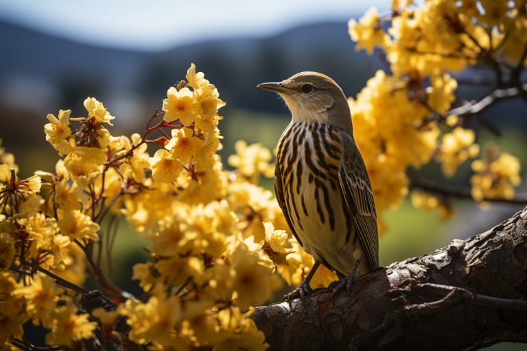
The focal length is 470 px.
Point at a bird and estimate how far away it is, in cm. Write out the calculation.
Location: (325, 180)
Endpoints: (305, 73), (350, 292)
Apparent span = √((350 - 305)² + (292 - 73)²) = 224 px
Actual span ≈ 13.0 cm
Distance from the camera = focal length × actual span / apparent span = 470 × 13.0 / 224 = 27.3 cm
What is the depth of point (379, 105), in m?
0.347
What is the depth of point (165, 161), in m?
0.206
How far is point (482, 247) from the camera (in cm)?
20.9
